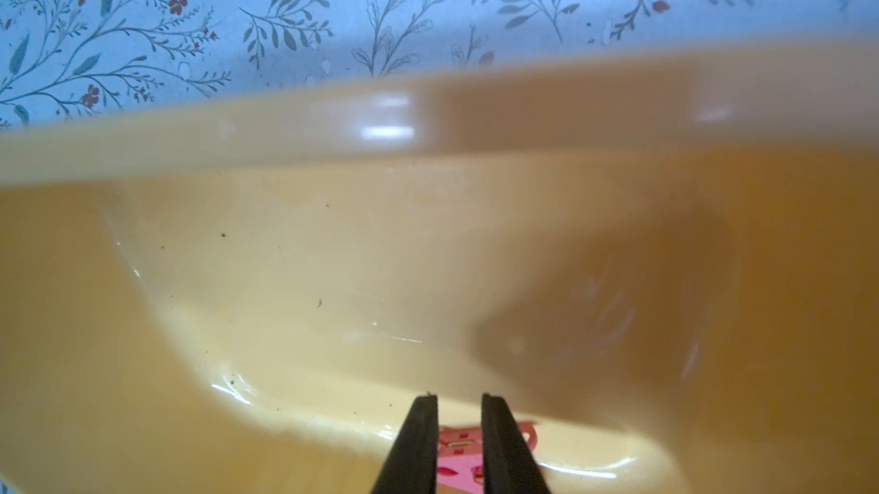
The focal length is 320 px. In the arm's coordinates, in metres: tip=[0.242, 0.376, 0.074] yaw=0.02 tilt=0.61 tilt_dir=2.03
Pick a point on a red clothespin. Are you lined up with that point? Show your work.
Red clothespin: pixel (463, 462)
Going straight down, the gripper lands at: (493, 364)
Offset right in the picture ≈ -0.009 m
Offset up in the picture ≈ -0.030 m
Picture right, in the arm's axes = (cos(yaw), sin(yaw)) = (cos(0.02), sin(0.02)) = (1.000, 0.020)
Picture up, in the arm's axes = (-sin(yaw), cos(yaw)) = (-0.020, 1.000)
Move = offset right * picture right + offset up * picture up = -0.009 * (1.000, 0.020) + (-0.030) * (-0.020, 1.000) = (-0.008, -0.030) m
New position = tip + move = (0.242, 0.376) + (-0.008, -0.030) = (0.234, 0.346) m
Distance to move = sqrt((-0.008)^2 + (-0.030)^2) = 0.031 m
Lined up (within 0.02 m)? 0.031 >= 0.02, so no
